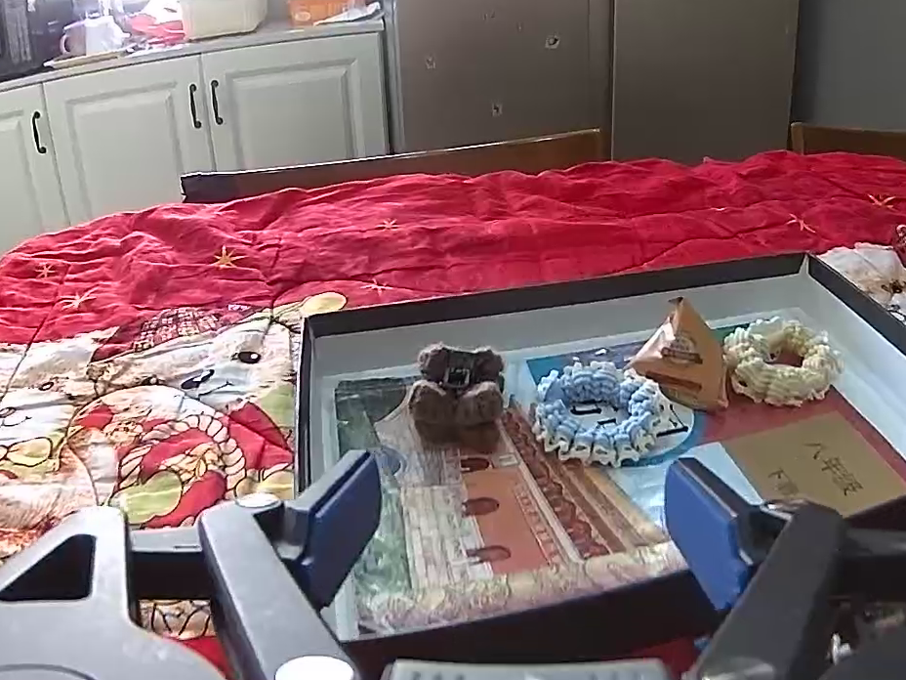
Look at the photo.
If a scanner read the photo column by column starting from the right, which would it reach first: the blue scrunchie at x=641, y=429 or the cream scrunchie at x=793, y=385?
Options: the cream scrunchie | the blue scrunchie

the cream scrunchie

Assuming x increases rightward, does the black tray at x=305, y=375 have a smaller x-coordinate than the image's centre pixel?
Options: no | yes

yes

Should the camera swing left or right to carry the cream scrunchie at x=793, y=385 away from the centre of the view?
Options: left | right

left

